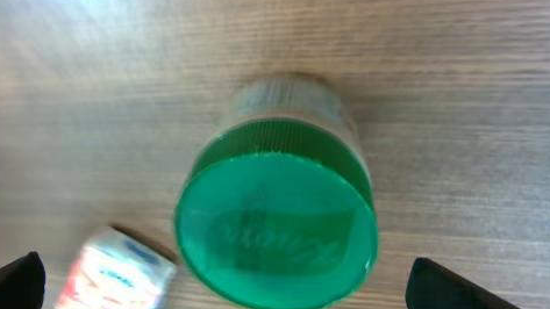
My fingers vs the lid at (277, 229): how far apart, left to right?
16 millimeters to the right
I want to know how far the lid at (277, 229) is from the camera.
approximately 117 millimeters
